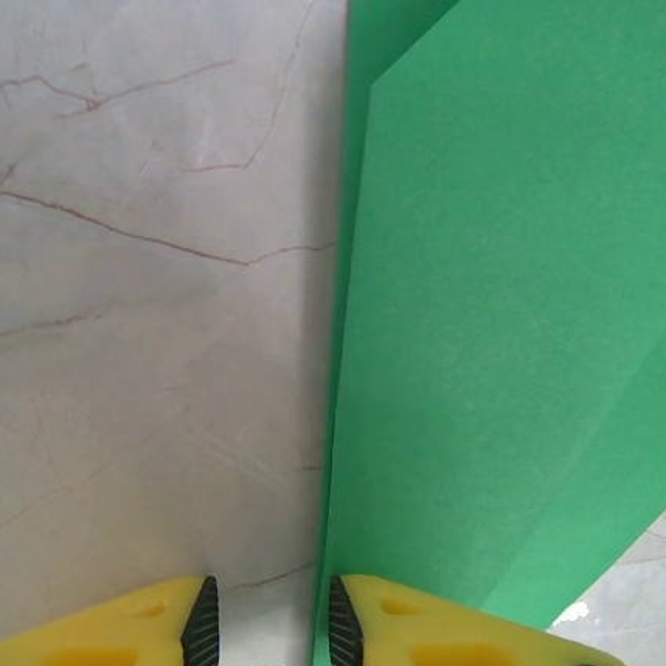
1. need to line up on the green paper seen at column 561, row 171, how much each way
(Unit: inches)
Right: 1.5 inches, up: 2.4 inches.
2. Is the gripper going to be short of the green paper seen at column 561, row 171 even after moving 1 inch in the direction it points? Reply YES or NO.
NO.
